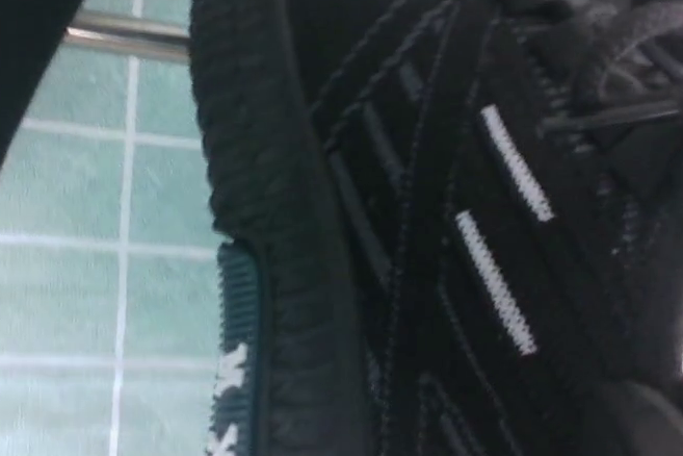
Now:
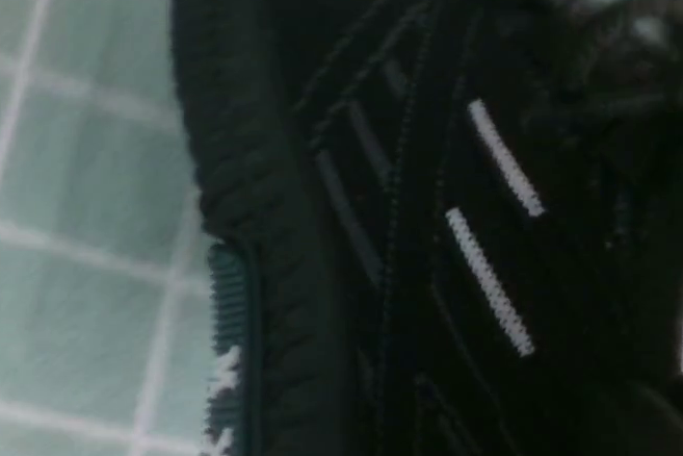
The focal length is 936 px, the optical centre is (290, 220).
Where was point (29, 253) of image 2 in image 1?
out of view
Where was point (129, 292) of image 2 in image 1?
out of view
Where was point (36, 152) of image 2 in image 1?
out of view
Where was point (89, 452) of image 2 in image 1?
out of view
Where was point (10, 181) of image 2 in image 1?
out of view
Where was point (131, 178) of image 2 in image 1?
out of view
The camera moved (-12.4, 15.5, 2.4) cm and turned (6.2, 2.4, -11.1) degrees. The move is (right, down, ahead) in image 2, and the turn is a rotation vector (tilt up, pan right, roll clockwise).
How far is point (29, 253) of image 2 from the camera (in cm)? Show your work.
In image 1: out of view, so can't triangulate
Depth by eye ≈ 22.3 cm
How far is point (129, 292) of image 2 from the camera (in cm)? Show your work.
In image 1: out of view, so can't triangulate
Depth by eye ≈ 23.1 cm
